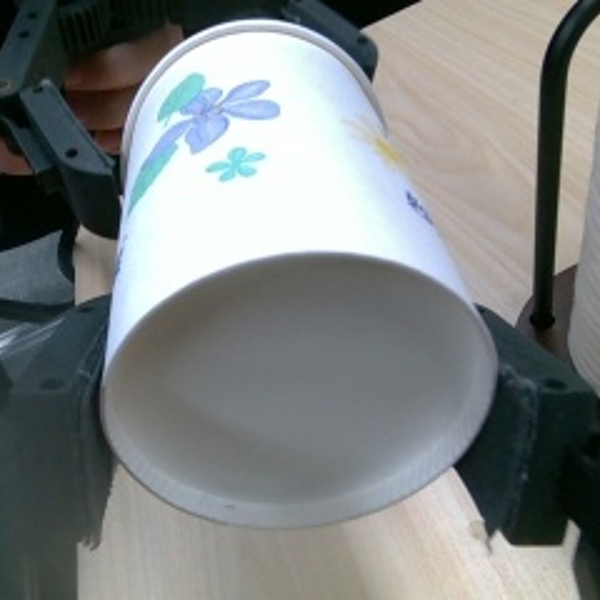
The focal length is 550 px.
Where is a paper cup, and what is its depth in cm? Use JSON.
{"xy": [298, 381], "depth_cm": 6.3}
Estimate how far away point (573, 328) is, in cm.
18.9
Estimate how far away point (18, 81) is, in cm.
14.0
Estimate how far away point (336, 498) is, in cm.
7.6
